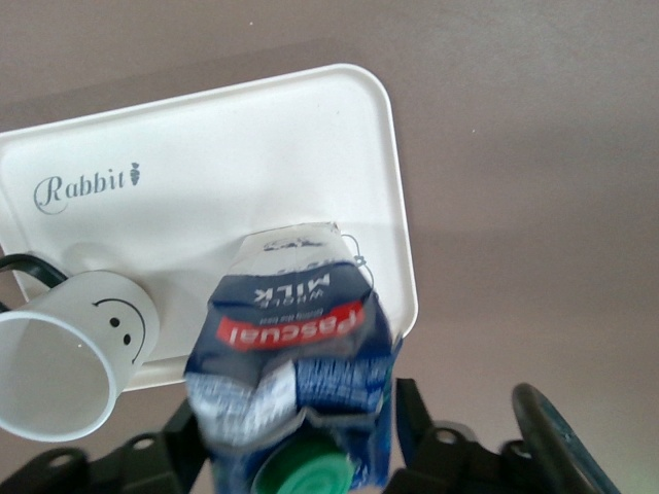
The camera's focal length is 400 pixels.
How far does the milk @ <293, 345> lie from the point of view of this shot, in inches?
4.8 in
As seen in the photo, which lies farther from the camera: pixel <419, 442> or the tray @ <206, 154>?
the tray @ <206, 154>
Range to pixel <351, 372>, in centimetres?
11.1 cm
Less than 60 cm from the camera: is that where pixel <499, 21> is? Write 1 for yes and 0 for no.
1
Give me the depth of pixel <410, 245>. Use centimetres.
31.9 cm
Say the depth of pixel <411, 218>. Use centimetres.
31.3 cm
